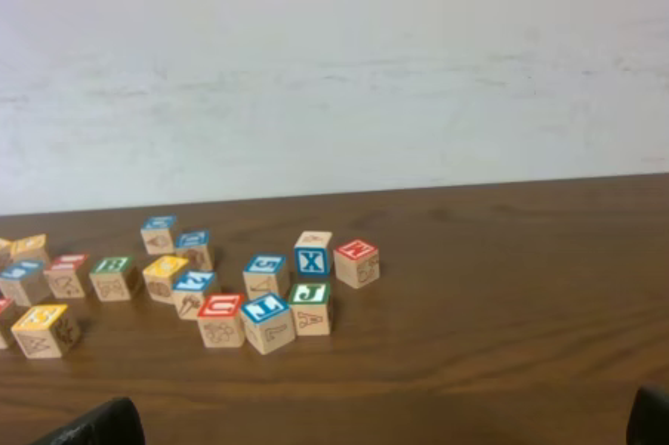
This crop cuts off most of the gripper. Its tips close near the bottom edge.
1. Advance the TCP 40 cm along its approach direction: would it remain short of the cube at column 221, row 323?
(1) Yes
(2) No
(2) No
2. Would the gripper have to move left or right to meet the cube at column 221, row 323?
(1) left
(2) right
(1) left
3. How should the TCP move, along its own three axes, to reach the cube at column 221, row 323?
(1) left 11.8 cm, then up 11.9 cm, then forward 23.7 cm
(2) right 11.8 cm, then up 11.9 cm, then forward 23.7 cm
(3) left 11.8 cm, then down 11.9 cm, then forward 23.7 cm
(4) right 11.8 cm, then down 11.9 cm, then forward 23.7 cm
(3) left 11.8 cm, then down 11.9 cm, then forward 23.7 cm
